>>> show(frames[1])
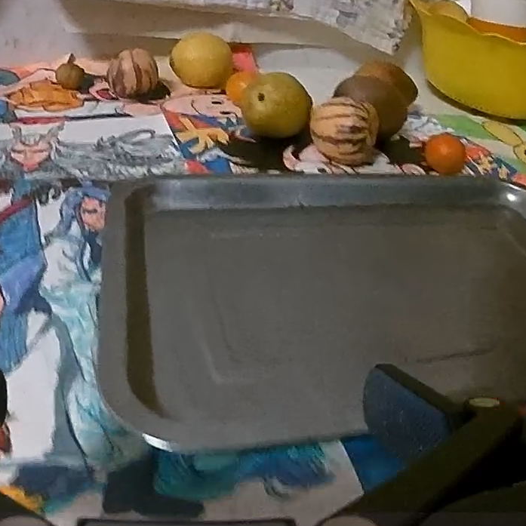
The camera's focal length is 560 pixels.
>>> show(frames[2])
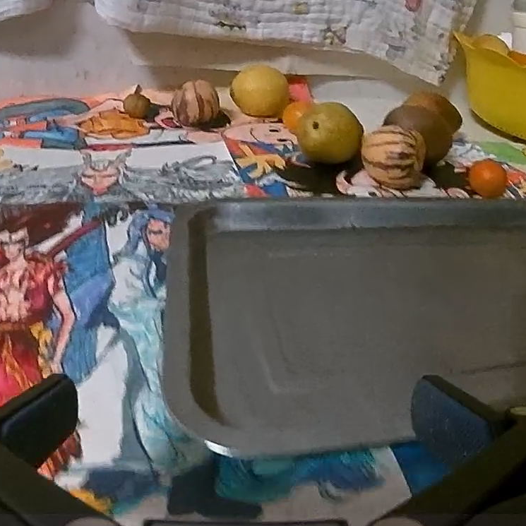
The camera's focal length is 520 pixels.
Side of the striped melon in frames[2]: right.
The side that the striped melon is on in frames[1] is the right.
